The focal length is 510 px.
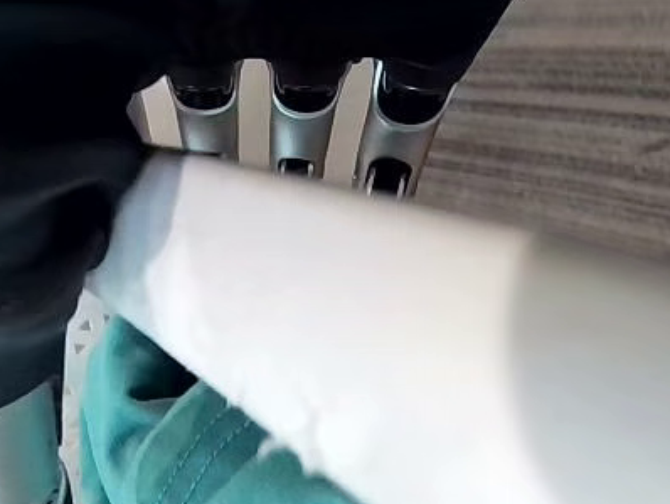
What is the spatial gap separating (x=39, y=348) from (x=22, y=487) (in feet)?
0.072

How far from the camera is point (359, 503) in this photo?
70 mm

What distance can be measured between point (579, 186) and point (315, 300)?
0.608 meters

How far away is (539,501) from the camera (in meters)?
0.042

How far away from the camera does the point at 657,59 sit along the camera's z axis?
0.564 metres

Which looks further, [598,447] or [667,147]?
[667,147]

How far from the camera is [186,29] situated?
0.160ft

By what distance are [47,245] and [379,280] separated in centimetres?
3.9

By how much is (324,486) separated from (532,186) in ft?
1.949

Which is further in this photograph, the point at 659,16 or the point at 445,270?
the point at 659,16

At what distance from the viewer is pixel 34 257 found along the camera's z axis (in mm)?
59

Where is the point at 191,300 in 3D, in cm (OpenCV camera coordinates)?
(-2.0, 0.7, 6.8)

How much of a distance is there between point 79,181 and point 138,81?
0.039 ft

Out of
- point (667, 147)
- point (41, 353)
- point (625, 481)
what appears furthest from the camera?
point (667, 147)

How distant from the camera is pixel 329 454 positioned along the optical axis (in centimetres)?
6.0

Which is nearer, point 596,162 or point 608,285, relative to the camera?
point 608,285

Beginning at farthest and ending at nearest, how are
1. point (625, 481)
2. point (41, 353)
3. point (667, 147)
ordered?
point (667, 147)
point (41, 353)
point (625, 481)

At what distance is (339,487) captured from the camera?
7.7 cm

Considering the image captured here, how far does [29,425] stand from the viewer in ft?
0.245

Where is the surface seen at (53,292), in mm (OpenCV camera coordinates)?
(-40, 6, 68)

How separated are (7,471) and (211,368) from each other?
3.6cm

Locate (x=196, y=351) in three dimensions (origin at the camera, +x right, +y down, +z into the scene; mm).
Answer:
(-20, 14, 71)

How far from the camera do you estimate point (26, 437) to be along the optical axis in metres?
0.074
